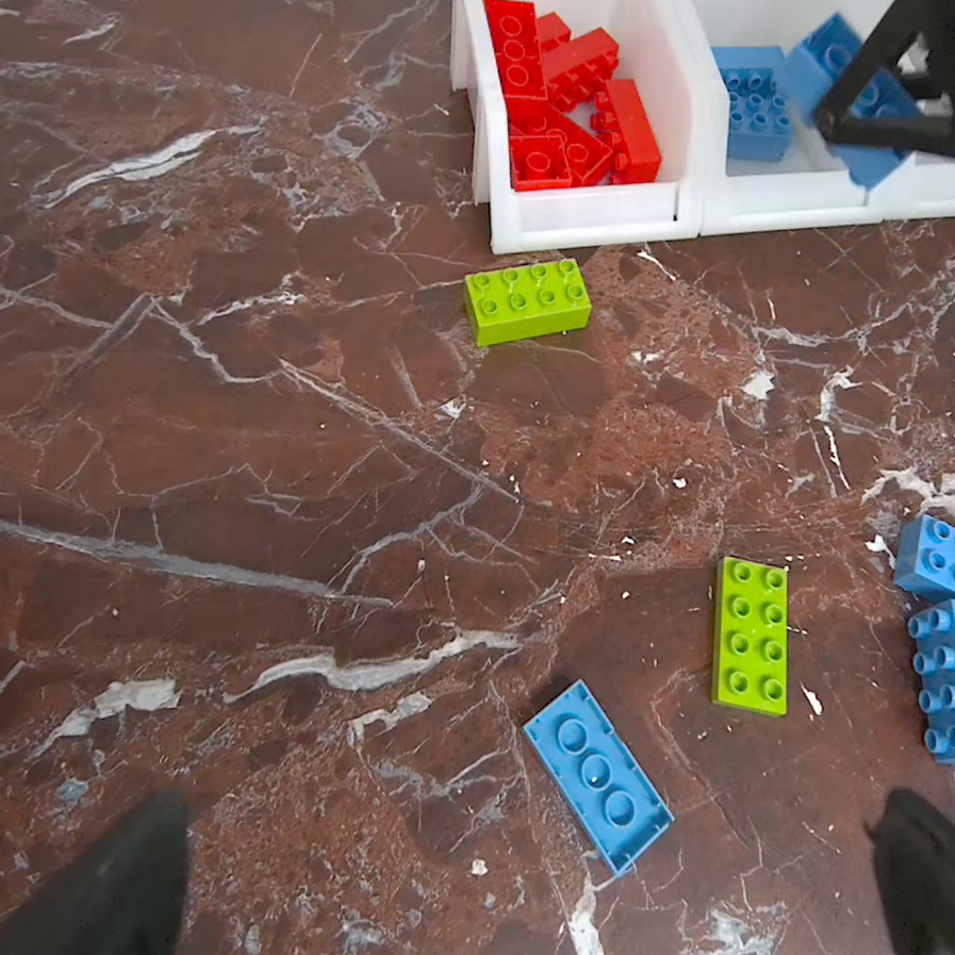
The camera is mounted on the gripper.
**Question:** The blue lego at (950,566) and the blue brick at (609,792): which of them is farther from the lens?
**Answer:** the blue lego

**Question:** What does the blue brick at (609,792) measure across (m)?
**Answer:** 0.032 meters

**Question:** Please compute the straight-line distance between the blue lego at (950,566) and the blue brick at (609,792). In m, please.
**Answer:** 0.197 meters

